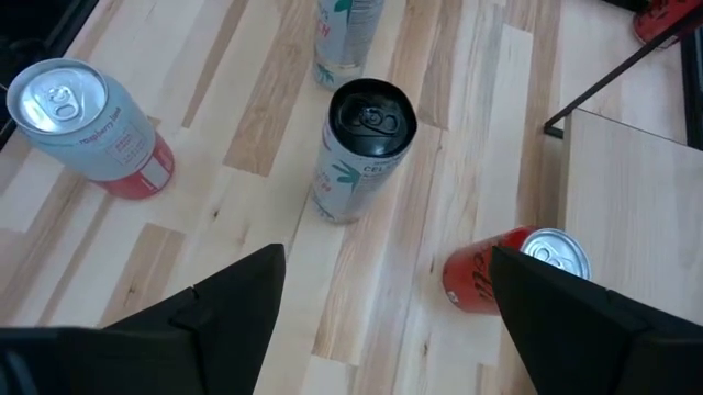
To get to the silver-topped can located at (347, 17) in this view, which way must the red can located at (545, 243) slide, left or right?
Answer:
Left.
Horizontally in the photo, is the path from the red can located at (545, 243) to the black lid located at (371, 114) to the right or to the left?
Answer:
Left.
relative to the black lid, is the red can located at (545, 243) down or up in the photo
Answer:
Down.
If someone slid the red can located at (545, 243) over to the silver-topped can located at (347, 17), would it travel up or down in the frame?
Answer:
Up.
